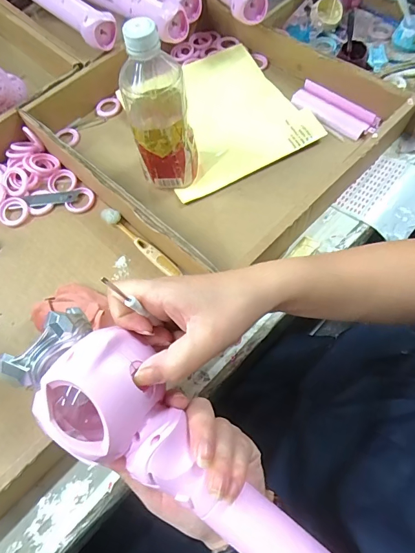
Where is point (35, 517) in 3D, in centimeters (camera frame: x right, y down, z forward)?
(-15.5, 21.7, 34.4)

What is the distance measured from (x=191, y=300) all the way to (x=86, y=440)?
11.2 centimetres

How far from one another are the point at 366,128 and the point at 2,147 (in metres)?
0.48

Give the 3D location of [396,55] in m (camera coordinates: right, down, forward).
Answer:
(0.284, -0.331, 0.572)

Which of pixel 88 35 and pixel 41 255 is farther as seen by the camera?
pixel 88 35

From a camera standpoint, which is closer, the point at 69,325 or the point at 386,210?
the point at 69,325

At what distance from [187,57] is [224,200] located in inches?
10.73

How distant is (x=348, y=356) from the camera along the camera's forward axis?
44.4cm

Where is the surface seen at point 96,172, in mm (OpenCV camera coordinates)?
(-129, -121, 444)

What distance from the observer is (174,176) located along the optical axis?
458 mm

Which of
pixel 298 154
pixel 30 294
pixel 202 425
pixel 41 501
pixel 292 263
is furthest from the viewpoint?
pixel 298 154

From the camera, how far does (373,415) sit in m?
0.37

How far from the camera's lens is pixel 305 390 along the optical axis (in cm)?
45.4

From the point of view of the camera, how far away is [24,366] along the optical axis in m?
0.26

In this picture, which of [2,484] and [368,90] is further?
[368,90]

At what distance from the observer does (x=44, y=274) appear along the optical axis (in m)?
0.44

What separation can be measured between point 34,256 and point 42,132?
0.525 ft

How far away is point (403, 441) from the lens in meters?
0.32

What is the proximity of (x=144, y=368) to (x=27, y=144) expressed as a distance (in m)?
0.41

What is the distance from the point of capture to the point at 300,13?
568mm

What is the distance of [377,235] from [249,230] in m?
0.15

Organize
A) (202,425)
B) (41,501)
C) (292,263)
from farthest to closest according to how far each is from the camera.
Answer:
1. (41,501)
2. (292,263)
3. (202,425)

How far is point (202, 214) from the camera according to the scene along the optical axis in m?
0.47
